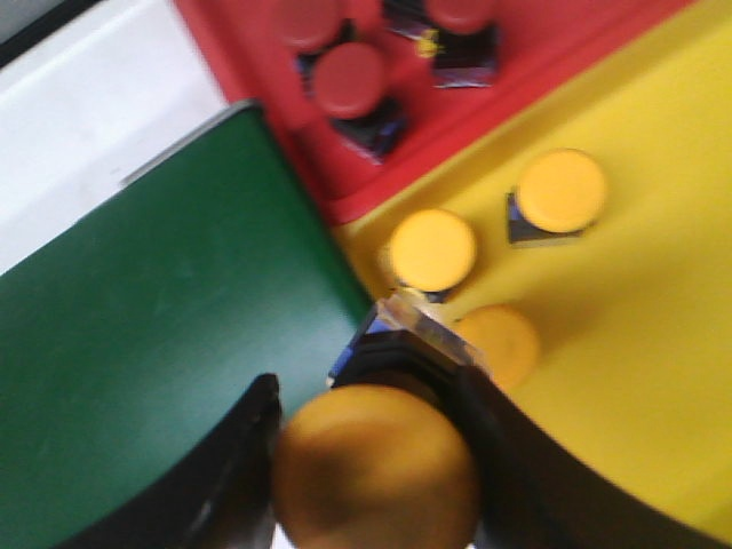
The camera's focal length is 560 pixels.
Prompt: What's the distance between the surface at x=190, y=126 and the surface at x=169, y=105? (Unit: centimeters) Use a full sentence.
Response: The Euclidean distance from the surface at x=190, y=126 to the surface at x=169, y=105 measures 2.1 centimeters.

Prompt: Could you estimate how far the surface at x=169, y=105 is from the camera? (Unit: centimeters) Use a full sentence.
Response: The camera is separated from the surface at x=169, y=105 by 36.8 centimeters.

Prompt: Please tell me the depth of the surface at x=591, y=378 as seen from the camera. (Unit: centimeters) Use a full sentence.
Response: The surface at x=591, y=378 sits 29.9 centimeters from the camera.

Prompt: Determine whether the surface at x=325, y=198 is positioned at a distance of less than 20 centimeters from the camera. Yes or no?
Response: no

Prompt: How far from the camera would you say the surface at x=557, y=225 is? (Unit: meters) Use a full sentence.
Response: The z-distance from the camera to the surface at x=557, y=225 is 0.242 meters.

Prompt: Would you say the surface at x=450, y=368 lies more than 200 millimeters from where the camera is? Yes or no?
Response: no

